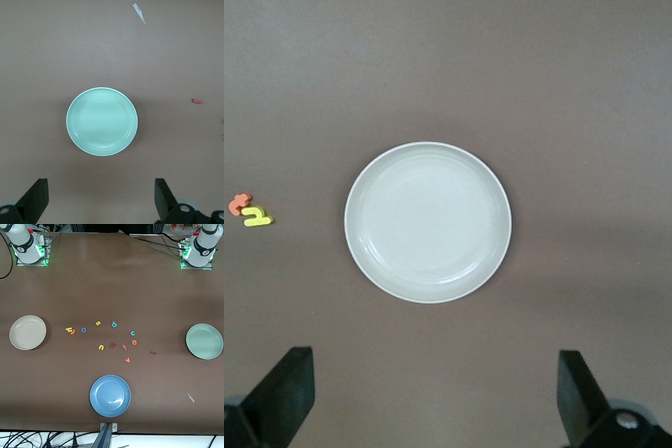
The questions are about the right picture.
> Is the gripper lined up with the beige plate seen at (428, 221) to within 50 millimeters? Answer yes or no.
yes
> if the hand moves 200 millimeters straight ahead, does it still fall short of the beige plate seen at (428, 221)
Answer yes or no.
yes
